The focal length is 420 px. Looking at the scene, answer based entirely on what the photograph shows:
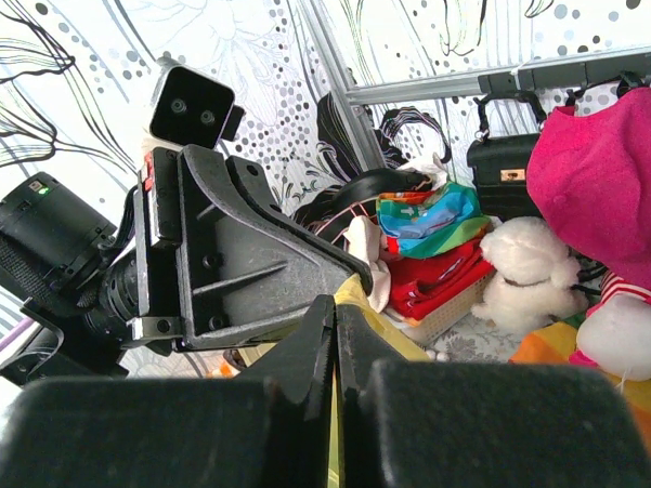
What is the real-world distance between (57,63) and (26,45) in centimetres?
4.2

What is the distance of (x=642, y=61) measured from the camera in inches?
17.84

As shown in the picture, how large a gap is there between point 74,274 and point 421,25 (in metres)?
0.676

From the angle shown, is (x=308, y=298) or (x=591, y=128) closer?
(x=308, y=298)

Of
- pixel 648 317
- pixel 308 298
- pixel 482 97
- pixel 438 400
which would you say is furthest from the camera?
pixel 482 97

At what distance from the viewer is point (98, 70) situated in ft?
2.286

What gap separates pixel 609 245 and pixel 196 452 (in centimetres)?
57.1

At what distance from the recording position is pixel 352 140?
1.009 metres

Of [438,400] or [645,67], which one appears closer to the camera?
[438,400]

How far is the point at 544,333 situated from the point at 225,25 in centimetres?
77.9

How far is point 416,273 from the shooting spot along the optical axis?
78.2 cm

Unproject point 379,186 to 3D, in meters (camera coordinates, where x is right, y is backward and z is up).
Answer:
(0.111, -0.861, 0.117)

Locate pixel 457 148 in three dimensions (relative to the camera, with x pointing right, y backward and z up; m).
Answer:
(0.255, -0.809, 0.184)

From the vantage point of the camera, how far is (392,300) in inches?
30.27

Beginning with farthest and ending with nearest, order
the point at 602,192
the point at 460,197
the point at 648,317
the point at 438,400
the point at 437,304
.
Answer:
the point at 460,197, the point at 437,304, the point at 648,317, the point at 602,192, the point at 438,400

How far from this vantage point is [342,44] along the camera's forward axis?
0.873 m

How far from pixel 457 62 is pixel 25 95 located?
0.686m

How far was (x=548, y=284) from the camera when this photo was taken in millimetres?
657

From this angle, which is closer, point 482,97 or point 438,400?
point 438,400

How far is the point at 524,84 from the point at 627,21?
5.02 inches

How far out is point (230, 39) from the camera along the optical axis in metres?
0.800

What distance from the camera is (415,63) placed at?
0.758 metres

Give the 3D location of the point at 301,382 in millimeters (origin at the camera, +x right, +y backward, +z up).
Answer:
(-4, -73, -24)
